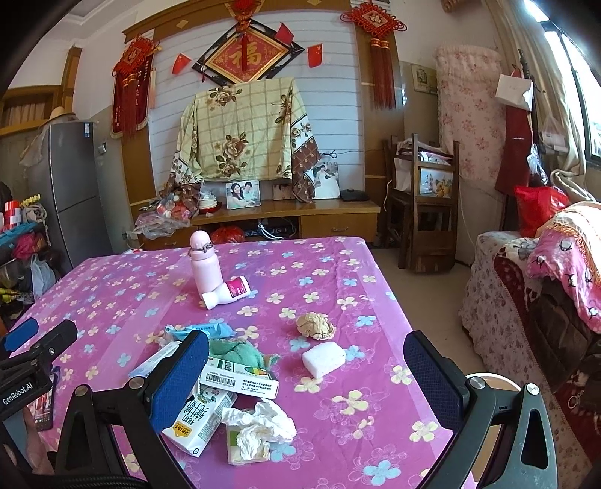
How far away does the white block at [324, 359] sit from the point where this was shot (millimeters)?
330
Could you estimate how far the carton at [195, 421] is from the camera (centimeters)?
22.3
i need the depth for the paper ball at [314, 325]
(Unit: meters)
0.393
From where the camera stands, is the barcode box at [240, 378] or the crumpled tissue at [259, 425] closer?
crumpled tissue
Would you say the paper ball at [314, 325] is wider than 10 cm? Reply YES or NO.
NO
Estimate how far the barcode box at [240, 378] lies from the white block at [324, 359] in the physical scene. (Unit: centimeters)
12.8
